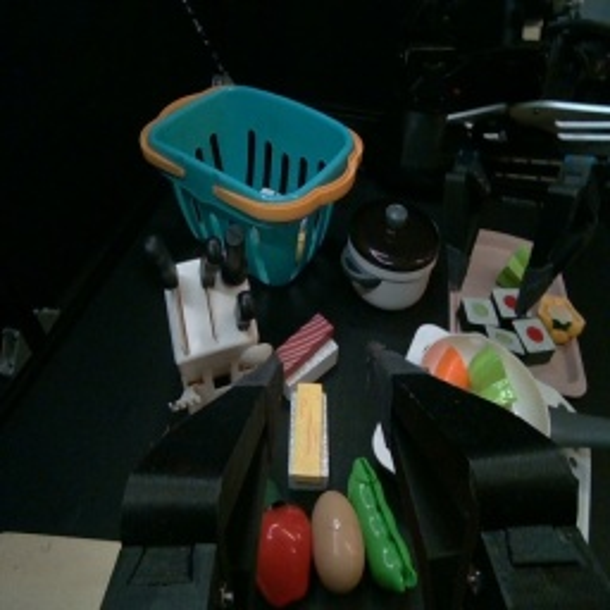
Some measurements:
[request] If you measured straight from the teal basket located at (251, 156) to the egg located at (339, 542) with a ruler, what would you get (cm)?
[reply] Around 48.2 cm.
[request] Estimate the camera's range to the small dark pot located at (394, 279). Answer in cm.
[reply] Around 46.9 cm.
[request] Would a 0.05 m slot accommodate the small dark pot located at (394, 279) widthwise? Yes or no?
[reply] No.
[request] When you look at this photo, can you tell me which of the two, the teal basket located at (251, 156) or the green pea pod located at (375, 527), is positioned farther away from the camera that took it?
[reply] The teal basket.
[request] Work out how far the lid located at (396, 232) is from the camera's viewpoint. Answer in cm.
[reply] Around 48.0 cm.
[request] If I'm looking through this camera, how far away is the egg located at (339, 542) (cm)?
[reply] Around 29.2 cm.
